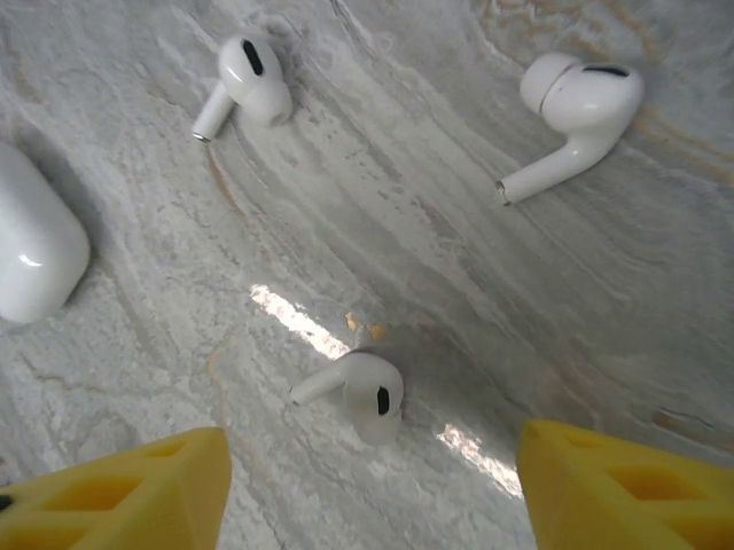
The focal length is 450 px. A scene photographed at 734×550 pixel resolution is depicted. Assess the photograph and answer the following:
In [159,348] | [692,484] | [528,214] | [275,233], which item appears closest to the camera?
[692,484]

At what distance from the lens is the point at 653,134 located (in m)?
0.09

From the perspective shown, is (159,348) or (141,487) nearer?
(141,487)

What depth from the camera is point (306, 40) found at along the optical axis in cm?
11.6

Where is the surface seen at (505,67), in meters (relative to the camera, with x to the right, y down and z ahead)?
(0.031, -0.047, 0.100)

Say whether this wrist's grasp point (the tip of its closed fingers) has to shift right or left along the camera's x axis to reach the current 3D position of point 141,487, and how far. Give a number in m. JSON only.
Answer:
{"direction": "left", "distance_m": 0.035}

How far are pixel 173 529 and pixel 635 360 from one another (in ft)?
0.31

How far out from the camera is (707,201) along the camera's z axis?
88 millimetres

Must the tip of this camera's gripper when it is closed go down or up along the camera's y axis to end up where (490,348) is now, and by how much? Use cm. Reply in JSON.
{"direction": "up", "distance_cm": 1.8}

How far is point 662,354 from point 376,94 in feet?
0.29

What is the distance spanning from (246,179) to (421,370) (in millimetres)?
72

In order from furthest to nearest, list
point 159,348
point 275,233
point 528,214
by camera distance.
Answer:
point 159,348 > point 275,233 > point 528,214

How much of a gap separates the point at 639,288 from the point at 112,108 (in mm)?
159

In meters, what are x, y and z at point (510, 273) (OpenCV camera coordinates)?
(0.033, -0.001, 0.104)

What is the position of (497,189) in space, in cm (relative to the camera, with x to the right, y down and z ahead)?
(2.8, -1.9, 9.9)

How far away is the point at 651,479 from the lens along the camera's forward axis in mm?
71

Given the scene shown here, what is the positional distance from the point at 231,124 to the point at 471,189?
0.234 ft

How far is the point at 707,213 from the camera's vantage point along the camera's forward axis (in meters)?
0.09

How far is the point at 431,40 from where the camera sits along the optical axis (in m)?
0.10

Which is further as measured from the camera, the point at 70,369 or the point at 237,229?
the point at 70,369

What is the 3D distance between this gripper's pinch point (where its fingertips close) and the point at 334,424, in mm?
34

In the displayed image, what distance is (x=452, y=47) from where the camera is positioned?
103mm

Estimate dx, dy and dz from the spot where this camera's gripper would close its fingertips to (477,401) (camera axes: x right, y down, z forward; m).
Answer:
(0.026, -0.005, 0.016)

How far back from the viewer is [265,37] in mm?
121

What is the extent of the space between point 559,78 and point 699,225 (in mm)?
41

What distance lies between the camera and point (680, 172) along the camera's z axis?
0.294 feet

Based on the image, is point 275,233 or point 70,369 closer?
point 275,233
